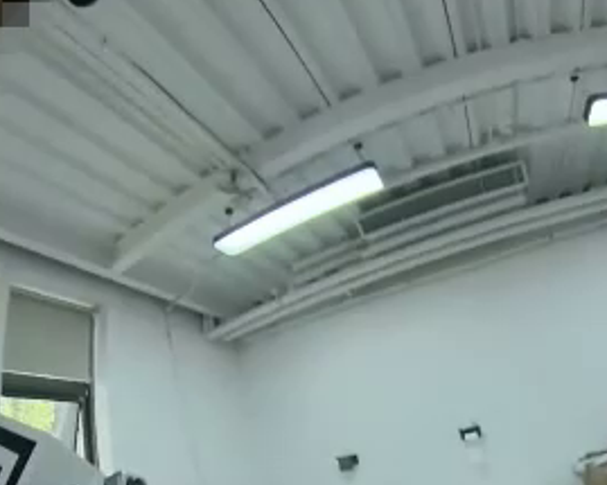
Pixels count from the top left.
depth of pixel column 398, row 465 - 2259 mm
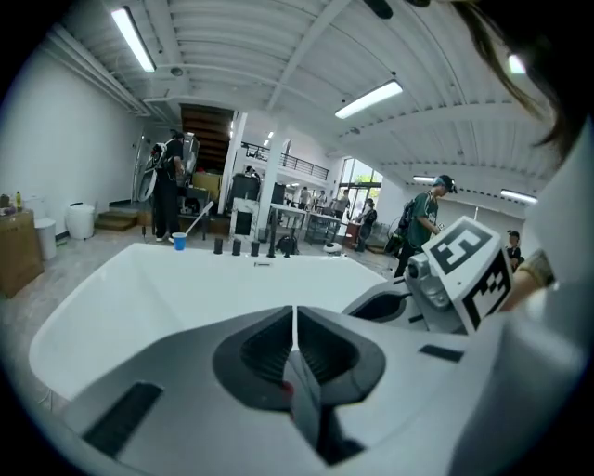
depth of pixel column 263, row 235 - 2778 mm
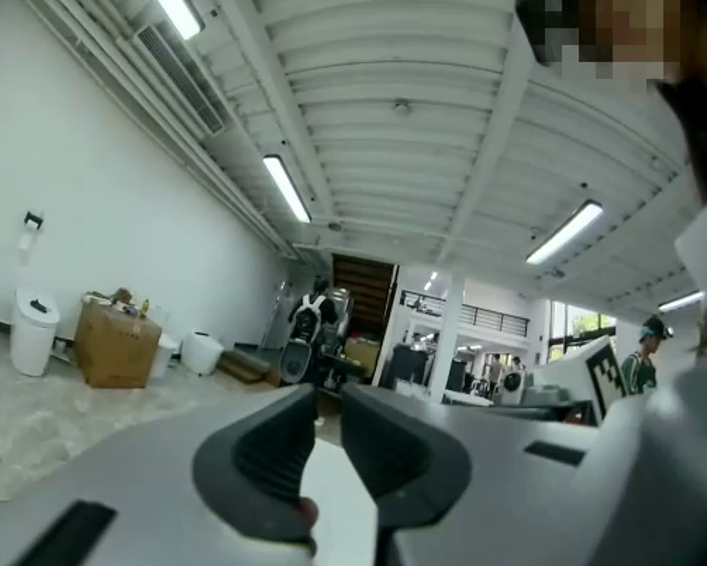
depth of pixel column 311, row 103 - 1471 mm
